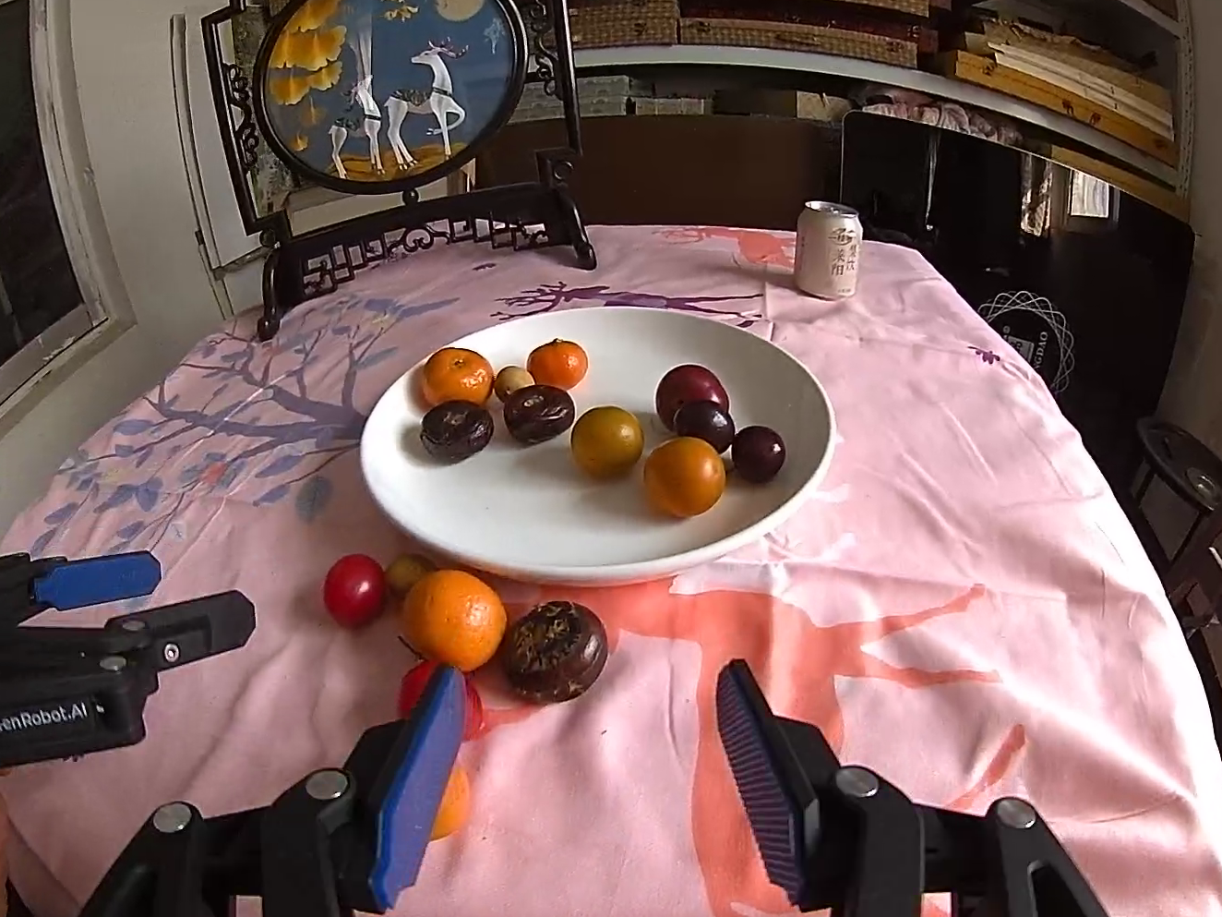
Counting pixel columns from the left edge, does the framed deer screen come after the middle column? no
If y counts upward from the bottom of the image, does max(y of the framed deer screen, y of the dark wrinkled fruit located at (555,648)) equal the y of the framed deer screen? yes
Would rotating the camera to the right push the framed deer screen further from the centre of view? yes
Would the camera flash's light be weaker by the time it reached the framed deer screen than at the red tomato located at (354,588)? yes
